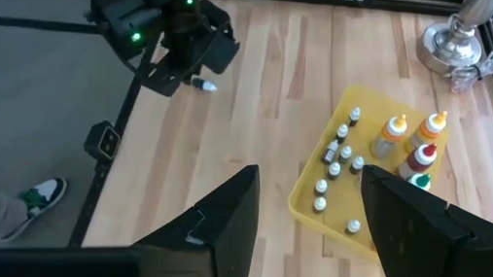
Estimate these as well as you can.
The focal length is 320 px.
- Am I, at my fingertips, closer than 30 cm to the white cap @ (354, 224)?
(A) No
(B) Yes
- A
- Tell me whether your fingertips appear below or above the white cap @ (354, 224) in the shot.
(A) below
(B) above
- B
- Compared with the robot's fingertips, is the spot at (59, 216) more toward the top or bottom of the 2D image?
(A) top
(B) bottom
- B
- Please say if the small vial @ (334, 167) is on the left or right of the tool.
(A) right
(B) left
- A
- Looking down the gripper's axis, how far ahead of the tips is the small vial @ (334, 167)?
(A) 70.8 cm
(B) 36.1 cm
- B
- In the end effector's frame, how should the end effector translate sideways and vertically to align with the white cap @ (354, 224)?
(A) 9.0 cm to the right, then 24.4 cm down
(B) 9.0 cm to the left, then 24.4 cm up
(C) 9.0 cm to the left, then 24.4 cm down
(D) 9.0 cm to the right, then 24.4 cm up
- A
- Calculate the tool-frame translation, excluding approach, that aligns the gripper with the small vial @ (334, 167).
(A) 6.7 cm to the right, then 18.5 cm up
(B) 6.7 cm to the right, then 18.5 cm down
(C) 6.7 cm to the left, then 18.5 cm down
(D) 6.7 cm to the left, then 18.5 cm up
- B
